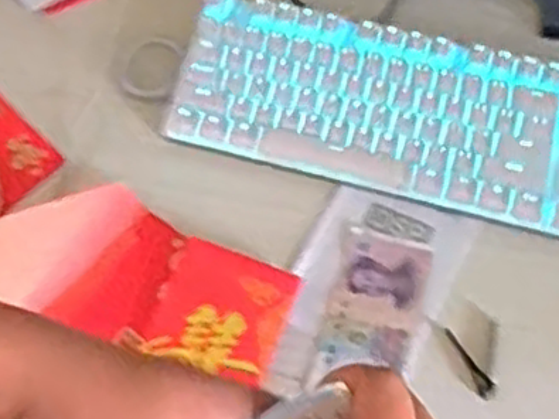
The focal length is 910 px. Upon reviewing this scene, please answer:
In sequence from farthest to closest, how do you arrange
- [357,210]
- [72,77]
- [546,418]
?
[72,77] > [357,210] > [546,418]

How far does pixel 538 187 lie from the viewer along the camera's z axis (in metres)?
0.624

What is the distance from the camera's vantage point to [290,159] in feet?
2.184

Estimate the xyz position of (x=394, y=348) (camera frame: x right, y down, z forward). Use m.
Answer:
(0.078, 0.095, 0.612)

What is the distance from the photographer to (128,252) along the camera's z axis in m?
0.657

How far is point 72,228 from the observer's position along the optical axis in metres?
0.653

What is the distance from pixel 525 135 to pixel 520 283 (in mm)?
107

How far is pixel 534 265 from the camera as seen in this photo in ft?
2.023

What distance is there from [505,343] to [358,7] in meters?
0.313

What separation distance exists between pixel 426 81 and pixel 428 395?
0.743ft

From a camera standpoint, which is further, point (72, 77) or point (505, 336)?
point (72, 77)

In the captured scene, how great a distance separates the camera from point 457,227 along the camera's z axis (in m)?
0.637

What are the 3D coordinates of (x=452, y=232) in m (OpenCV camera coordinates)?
(0.123, 0.017, 0.637)

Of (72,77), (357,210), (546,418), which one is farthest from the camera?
(72,77)

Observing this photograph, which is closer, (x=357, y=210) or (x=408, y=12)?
(x=357, y=210)

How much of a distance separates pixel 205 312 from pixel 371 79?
0.683 ft

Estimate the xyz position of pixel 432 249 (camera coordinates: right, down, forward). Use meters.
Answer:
(0.109, 0.029, 0.640)

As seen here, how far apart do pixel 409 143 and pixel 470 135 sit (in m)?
0.044

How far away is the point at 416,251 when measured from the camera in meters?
0.641

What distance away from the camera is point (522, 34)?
73.0 cm

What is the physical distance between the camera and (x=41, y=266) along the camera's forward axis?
2.125 ft

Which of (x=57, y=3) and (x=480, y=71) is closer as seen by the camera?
(x=480, y=71)

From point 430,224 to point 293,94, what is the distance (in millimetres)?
141
